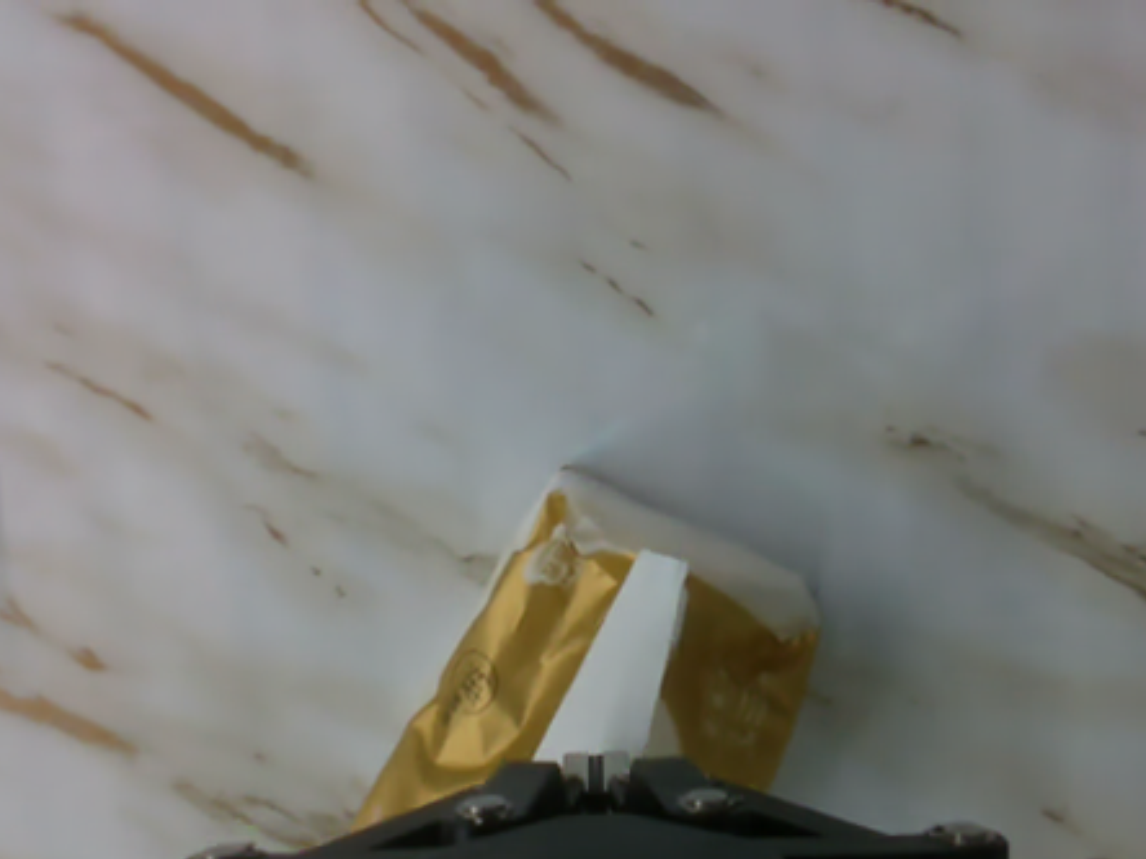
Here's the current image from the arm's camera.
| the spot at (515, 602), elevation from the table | 2.9 cm |
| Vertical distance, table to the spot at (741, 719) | 4.7 cm |
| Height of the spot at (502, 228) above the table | 0.0 cm |
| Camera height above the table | 35.8 cm |
